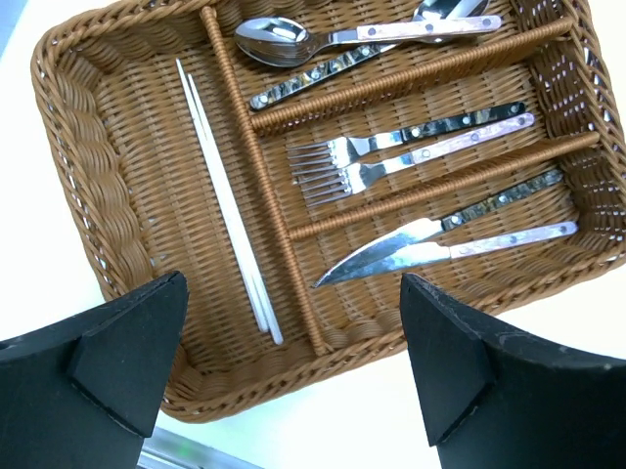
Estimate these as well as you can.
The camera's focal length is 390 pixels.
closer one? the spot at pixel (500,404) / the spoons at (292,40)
spot at pixel (500,404)
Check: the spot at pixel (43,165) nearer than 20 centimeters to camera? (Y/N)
N.
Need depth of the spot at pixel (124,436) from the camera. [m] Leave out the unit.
0.100
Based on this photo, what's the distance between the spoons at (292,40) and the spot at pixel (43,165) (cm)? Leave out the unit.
22.7
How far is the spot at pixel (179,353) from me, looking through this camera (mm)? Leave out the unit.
302
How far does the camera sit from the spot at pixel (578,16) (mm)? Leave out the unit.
286
